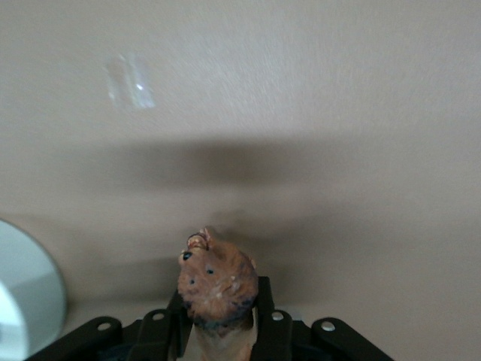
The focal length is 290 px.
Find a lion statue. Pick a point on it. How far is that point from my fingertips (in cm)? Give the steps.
Where the fingertips would meet: pixel (224, 293), depth ≈ 16.4 cm
Lion statue: pixel (217, 289), depth ≈ 11.4 cm
Ahead = object depth − fingertip depth = 11.4 − 16.4 = -5.0 cm
Right of the fingertips ≈ 0.0 cm
Down from the fingertips ≈ -2.1 cm
Straight-line distance = √(ahead² + right² + down²) = √((-5.0)² + 0.0² + (-2.1)²) = 5.4 cm
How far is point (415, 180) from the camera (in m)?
0.182
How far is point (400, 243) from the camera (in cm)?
19.1
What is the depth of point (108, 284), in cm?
19.2
